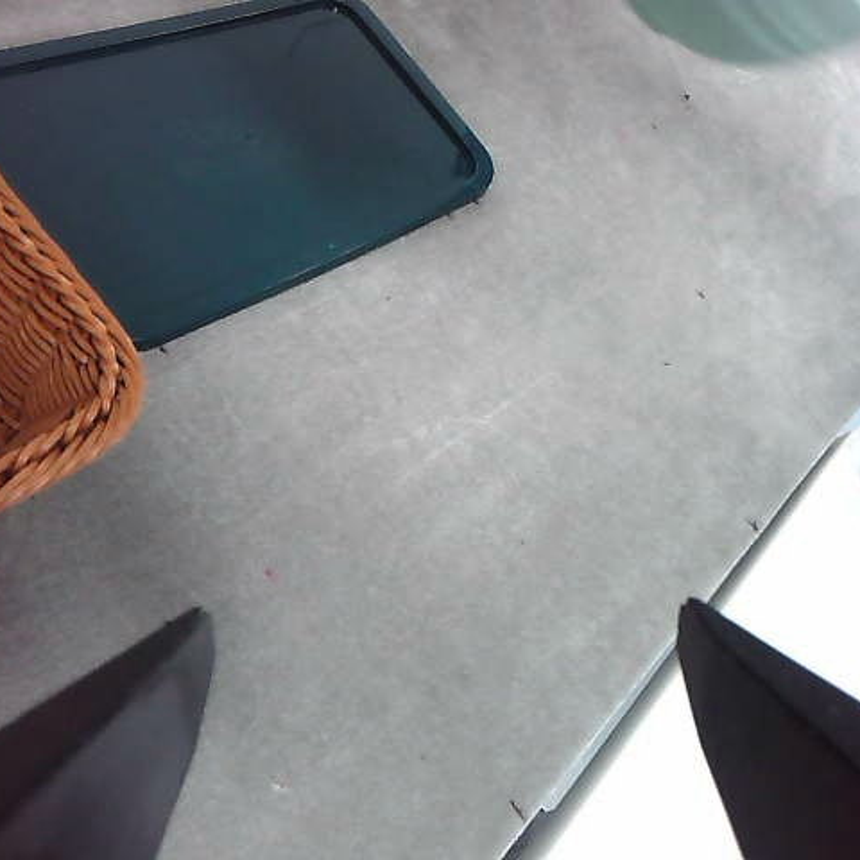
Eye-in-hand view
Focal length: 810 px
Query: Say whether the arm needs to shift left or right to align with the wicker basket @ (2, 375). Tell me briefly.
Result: Hmm, left.
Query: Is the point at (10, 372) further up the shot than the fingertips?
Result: Yes.
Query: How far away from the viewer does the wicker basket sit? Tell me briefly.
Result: 309 mm.
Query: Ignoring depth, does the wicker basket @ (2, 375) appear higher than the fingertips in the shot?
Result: Yes.
